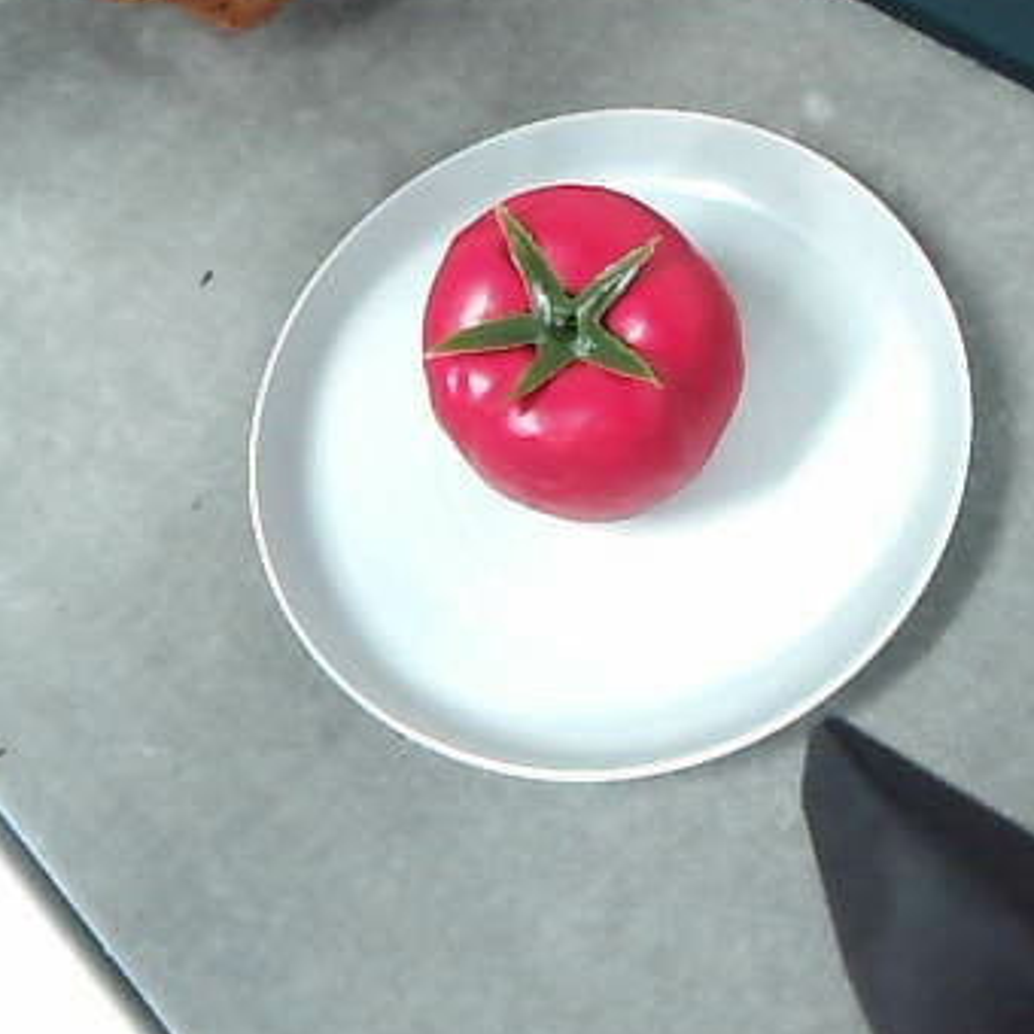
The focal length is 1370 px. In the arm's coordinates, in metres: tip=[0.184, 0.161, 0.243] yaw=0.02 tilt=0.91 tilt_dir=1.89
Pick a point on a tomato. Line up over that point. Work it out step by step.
Tomato: at (582, 333)
Spot straight below the gripper: (730, 1003)
Offset right in the image ≈ -0.009 m
Offset up in the image ≈ 0.134 m
Image right, in the arm's axes = (cos(yaw), sin(yaw)) = (cos(0.02), sin(0.02)) = (1.000, 0.020)
Image up, in the arm's axes = (-sin(yaw), cos(yaw)) = (-0.020, 1.000)
Move = offset right · image right + offset up · image up = -0.009 · (1.000, 0.020) + 0.134 · (-0.020, 1.000) = (-0.012, 0.134) m
Target = tip + move = (0.184, 0.161) + (-0.012, 0.134) = (0.172, 0.295) m
Length of the move = √((-0.012)² + 0.134²) = 0.135 m
Lined up before moving (within 0.02 m)? 0.135 ≥ 0.02, so no
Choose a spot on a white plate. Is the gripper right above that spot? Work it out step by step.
White plate: at (445, 600)
Spot straight below the gripper: (730, 1003)
Offset right in the image ≈ -0.062 m
Offset up in the image ≈ 0.098 m
Image right, in the arm's axes = (cos(yaw), sin(yaw)) = (cos(0.02), sin(0.02)) = (1.000, 0.020)
Image up, in the arm's axes = (-sin(yaw), cos(yaw)) = (-0.020, 1.000)
Move = offset right · image right + offset up · image up = -0.062 · (1.000, 0.020) + 0.098 · (-0.020, 1.000) = (-0.064, 0.097) m
Target = tip + move = (0.184, 0.161) + (-0.064, 0.097) = (0.120, 0.258) m
Length of the move = √((-0.064)² + 0.097²) = 0.116 m
Lined up (within 0.02 m)? 0.116 ≥ 0.02, so no
